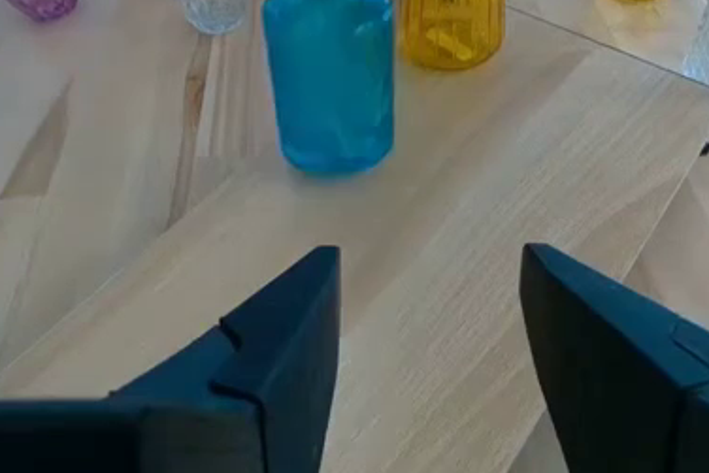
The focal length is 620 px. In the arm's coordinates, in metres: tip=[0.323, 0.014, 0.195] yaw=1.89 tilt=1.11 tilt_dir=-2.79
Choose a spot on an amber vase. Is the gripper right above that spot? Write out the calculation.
Amber vase: pixel (451, 2)
Where the gripper would land: below the image
Offset right in the image: about 0.024 m
Offset up in the image: about 0.246 m
Image right, in the arm's axes = (cos(yaw), sin(yaw)) = (cos(1.89), sin(1.89)) = (-0.314, 0.949)
Image up, in the arm's axes = (-sin(yaw), cos(yaw)) = (-0.949, -0.314)
Move = offset right * image right + offset up * image up = 0.024 * (-0.314, 0.949) + 0.246 * (-0.949, -0.314) = (-0.241, -0.054) m
Goal = tip + move = (0.323, 0.014) + (-0.241, -0.054) = (0.082, -0.040) m
Distance to move = sqrt((-0.241)^2 + (-0.054)^2) = 0.247 m
Lined up (within 0.02 m)? 0.247 >= 0.02, so no
